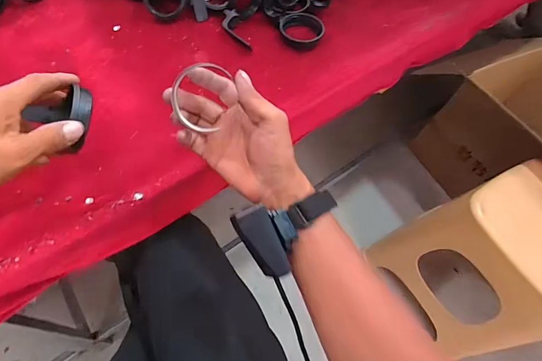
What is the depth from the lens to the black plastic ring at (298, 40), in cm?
58.1
